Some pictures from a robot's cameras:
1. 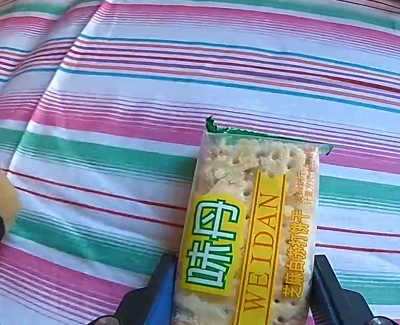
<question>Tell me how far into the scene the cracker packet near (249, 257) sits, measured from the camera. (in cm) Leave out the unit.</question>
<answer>10.4</answer>
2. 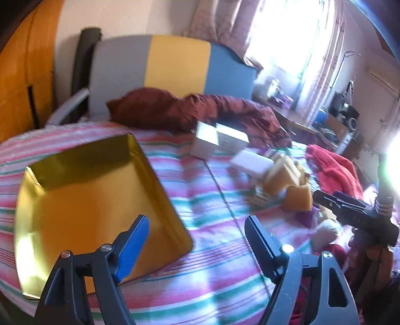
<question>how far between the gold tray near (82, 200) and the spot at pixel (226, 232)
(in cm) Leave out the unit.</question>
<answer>27.0</answer>
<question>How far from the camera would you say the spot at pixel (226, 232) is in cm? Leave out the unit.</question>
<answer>25.1</answer>
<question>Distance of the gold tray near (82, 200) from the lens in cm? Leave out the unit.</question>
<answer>22.7</answer>
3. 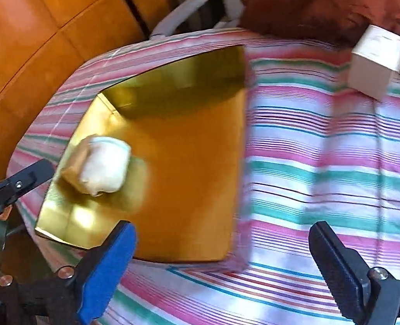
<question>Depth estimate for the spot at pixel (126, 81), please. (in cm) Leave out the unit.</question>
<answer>37.4</answer>
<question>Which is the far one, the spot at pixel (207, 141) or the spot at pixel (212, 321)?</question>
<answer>spot at pixel (207, 141)</answer>
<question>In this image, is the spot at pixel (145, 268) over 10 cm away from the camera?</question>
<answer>Yes</answer>
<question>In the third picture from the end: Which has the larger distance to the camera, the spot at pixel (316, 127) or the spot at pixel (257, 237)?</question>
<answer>spot at pixel (316, 127)</answer>
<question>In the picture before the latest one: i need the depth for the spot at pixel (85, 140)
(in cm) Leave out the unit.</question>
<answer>33.6</answer>
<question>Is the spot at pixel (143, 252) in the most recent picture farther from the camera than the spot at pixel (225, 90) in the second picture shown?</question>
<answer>No</answer>
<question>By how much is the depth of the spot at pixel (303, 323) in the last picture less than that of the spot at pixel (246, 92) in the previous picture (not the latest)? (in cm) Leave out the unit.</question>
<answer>81.9</answer>
